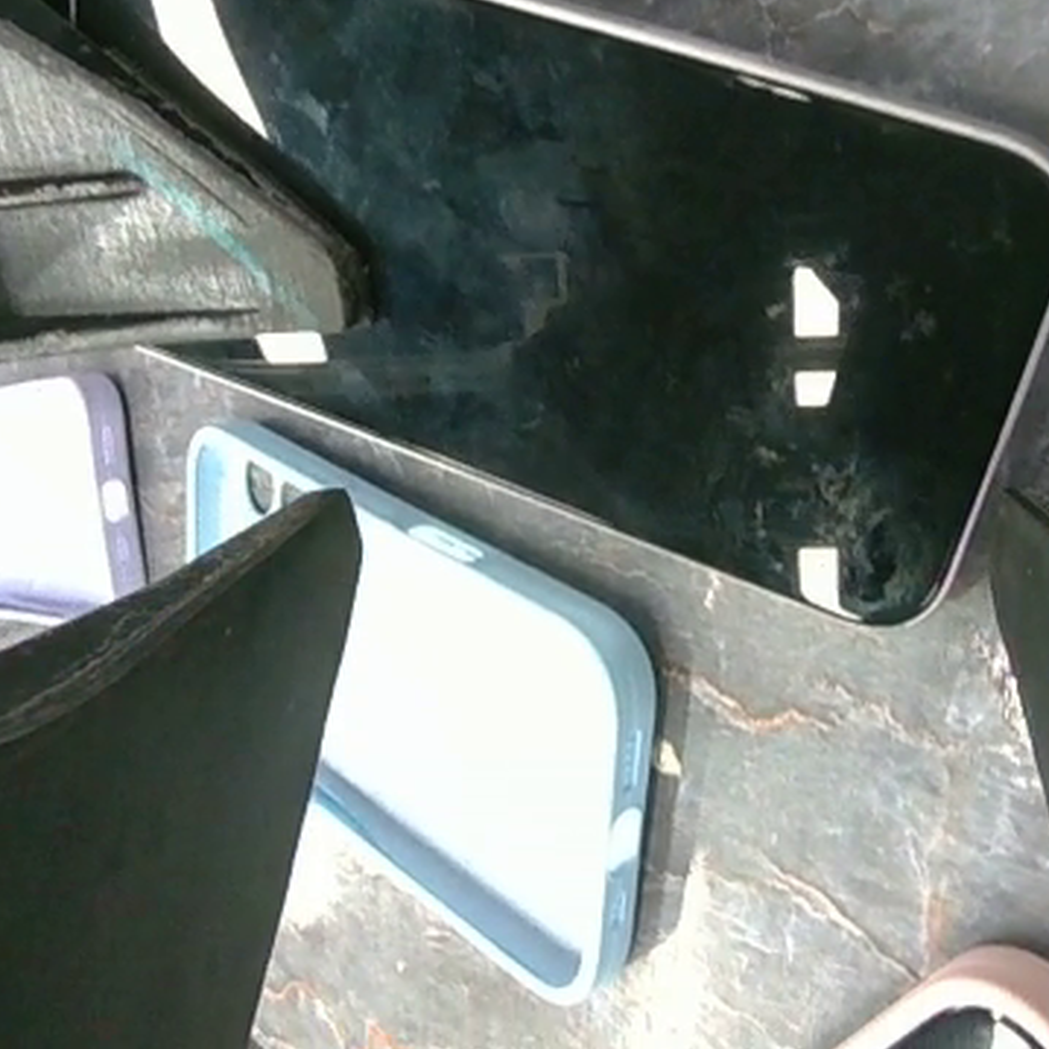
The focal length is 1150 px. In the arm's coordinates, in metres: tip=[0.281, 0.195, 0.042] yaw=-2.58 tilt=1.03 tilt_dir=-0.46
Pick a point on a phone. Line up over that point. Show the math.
Phone: at (717, 299)
Going straight down, the gripper lands at: (732, 506)
Offset right in the image ≈ 0.004 m
Offset up in the image ≈ 0.028 m
Image right, in the arm's axes = (cos(yaw), sin(yaw)) = (cos(-2.58), sin(-2.58)) = (-0.846, -0.533)
Image up, in the arm's axes = (-sin(yaw), cos(yaw)) = (0.533, -0.846)
Move = offset right · image right + offset up · image up = 0.004 · (-0.846, -0.533) + 0.028 · (0.533, -0.846) = (0.012, -0.026) m
Goal = tip + move = (0.281, 0.195) + (0.012, -0.026) = (0.293, 0.169) m
Length of the move = √(0.012² + (-0.026)²) = 0.029 m
Lined up already (within 0.02 m)? 0.029 ≥ 0.02, so no
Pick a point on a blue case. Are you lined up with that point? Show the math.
Blue case: at (492, 729)
Going straight down, the gripper lands at: (732, 506)
Offset right in the image ≈ -0.076 m
Offset up in the image ≈ -0.055 m
Image right, in the arm's axes = (cos(yaw), sin(yaw)) = (cos(-2.58), sin(-2.58)) = (-0.846, -0.533)
Image up, in the arm's axes = (-sin(yaw), cos(yaw)) = (0.533, -0.846)
Move = offset right · image right + offset up · image up = -0.076 · (-0.846, -0.533) + (-0.055) · (0.533, -0.846) = (0.035, 0.087) m
Goal = tip + move = (0.281, 0.195) + (0.035, 0.087) = (0.316, 0.282) m
Length of the move = √(0.035² + 0.087²) = 0.094 m
Lined up (within 0.02 m)? 0.094 ≥ 0.02, so no
